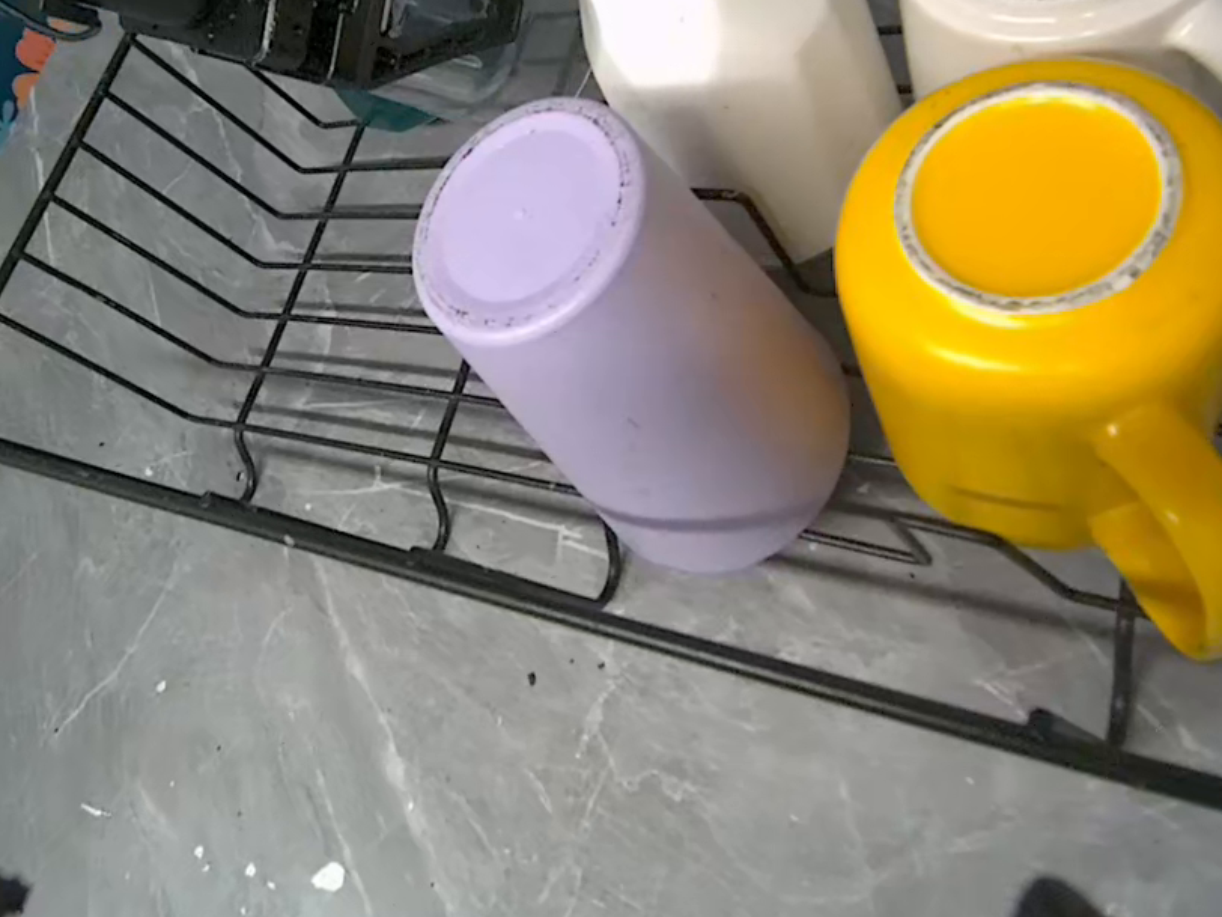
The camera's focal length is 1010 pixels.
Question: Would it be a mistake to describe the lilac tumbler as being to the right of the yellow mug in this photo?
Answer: Yes.

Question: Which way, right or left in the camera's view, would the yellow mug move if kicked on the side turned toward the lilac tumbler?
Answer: Right.

